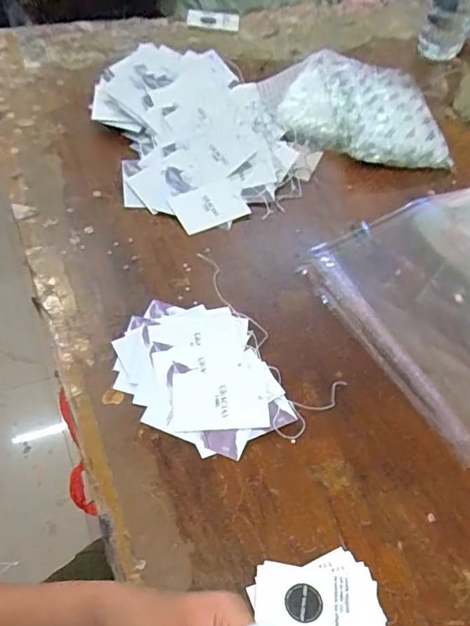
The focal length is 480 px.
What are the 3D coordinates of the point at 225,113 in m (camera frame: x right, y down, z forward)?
(-0.014, -0.237, 0.747)

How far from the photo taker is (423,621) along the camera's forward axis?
0.331m

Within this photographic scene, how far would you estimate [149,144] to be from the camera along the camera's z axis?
743 mm

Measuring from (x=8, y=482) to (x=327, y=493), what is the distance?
104.4 cm

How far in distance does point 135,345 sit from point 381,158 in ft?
1.508

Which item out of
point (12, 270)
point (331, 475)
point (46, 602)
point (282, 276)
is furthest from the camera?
point (12, 270)

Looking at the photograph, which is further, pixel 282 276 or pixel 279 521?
pixel 282 276

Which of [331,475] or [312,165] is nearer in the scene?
[331,475]

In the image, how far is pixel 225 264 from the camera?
616 mm

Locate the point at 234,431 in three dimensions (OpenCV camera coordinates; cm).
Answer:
(-0.1, 11.6, 44.0)

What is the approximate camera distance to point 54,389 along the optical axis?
1.313 meters

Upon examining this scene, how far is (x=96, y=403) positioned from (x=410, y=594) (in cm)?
33.1

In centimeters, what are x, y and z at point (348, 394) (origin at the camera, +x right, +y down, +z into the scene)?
(11.7, 9.1, 49.5)

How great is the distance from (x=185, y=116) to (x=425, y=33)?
0.519m

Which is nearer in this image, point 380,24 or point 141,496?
point 141,496

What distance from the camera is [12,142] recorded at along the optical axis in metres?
0.744

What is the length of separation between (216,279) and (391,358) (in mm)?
218

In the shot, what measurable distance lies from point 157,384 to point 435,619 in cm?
32.3

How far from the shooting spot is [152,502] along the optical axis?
38.8cm

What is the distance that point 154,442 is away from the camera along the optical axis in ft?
1.412

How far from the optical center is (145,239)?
63.3cm

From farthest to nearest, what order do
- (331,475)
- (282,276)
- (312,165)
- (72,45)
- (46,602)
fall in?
(72,45) > (312,165) > (282,276) > (331,475) > (46,602)

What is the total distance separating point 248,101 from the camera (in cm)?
77.7
